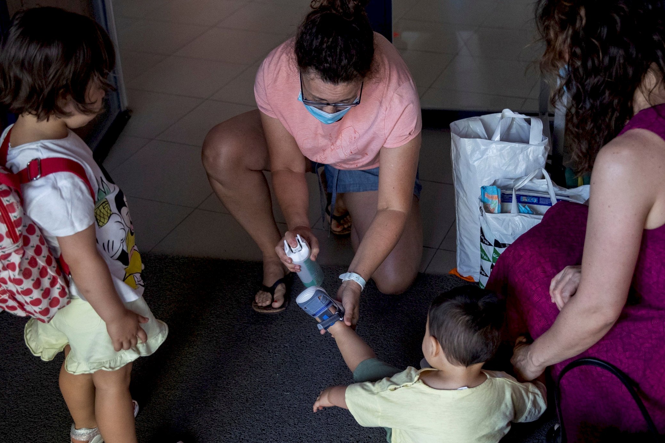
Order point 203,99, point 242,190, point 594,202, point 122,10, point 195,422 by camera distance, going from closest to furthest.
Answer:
point 594,202
point 195,422
point 242,190
point 203,99
point 122,10

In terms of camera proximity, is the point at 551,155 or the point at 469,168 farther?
the point at 551,155

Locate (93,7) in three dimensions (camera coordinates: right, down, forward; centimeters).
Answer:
(-102, -91, 310)

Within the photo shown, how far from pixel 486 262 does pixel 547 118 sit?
0.99 meters

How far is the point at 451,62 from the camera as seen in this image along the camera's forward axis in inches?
140

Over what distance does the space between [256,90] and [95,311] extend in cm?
80

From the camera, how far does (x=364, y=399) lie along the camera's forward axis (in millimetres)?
1535

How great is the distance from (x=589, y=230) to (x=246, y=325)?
3.74ft

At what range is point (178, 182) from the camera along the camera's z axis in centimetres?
285

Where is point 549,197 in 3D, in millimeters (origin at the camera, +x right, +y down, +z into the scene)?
(602, -67, 2042)

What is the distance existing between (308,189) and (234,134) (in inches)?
27.0

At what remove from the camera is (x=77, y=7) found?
9.67 feet

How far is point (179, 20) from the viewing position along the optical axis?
435 centimetres

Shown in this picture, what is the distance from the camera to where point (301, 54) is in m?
1.61

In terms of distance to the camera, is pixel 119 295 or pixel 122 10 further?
pixel 122 10

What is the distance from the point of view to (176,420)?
1.83 metres

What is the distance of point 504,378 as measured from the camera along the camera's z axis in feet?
5.11

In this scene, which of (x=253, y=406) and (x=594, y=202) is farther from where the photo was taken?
(x=253, y=406)

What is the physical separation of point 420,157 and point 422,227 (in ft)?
2.30

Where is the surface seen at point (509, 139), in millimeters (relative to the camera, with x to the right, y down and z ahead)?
(524, -241, 2170)

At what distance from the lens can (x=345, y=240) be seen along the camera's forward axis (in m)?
2.49

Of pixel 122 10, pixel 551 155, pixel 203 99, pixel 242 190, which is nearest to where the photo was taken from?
pixel 242 190

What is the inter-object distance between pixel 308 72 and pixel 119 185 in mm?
1442
